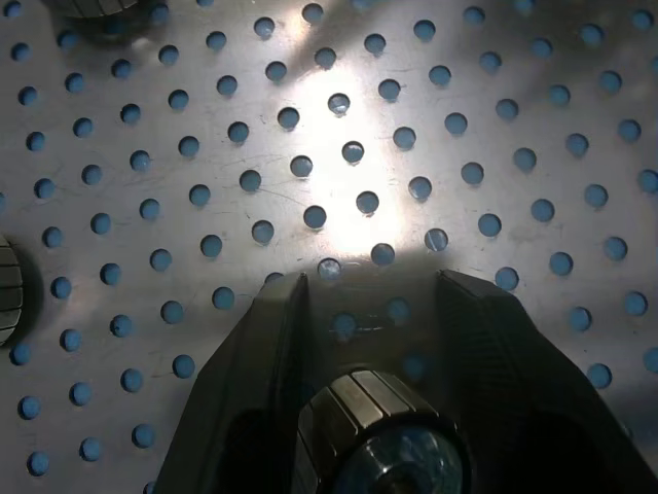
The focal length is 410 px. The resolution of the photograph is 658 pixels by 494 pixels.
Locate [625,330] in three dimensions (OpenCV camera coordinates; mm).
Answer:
(76, 20, 103)

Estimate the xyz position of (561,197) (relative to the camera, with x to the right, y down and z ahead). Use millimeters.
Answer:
(62, -15, 107)

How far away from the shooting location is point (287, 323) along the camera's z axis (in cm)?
8.5

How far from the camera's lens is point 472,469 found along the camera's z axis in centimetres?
8.3

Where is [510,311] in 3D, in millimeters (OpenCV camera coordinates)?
(38, 13, 86)

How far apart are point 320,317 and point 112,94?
0.09 meters

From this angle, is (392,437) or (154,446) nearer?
(392,437)

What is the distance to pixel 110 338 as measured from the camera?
0.11 metres

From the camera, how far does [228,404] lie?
2.49 inches

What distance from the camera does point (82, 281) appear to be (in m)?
0.11

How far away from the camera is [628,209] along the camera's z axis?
10.6 cm

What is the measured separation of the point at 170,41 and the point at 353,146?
0.208ft

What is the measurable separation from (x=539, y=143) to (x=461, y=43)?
3.6 centimetres

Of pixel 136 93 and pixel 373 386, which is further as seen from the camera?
pixel 136 93

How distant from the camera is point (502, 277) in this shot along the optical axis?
0.348ft

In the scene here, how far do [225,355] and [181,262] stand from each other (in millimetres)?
46

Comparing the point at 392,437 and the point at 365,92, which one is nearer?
the point at 392,437

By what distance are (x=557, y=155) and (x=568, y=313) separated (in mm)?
42

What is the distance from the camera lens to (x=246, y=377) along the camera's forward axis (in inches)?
2.65

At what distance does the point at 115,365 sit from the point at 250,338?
0.180 feet

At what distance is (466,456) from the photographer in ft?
0.28
